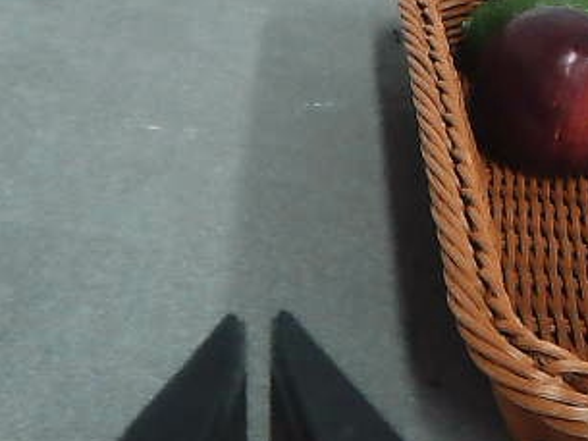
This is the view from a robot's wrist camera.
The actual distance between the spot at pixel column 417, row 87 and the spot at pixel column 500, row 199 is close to 6.3 cm.
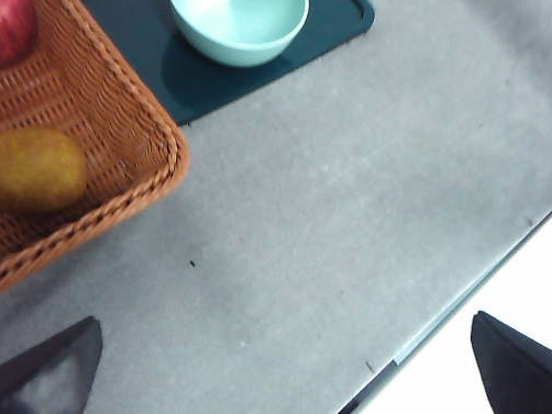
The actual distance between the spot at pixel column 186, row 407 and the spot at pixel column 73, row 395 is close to 25.8 cm.
